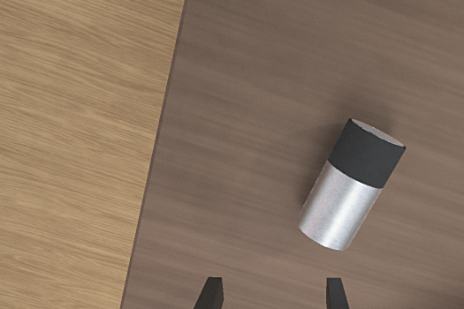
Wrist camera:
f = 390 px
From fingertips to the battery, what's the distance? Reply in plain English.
Right now, the battery is 2.1 inches from the gripper tips.
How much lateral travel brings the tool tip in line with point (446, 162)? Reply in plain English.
The off-center distance of point (446, 162) from the gripper centerline is 3.0 inches right.
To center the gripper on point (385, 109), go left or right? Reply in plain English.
Relative to my fingers, point (385, 109) is on my right.
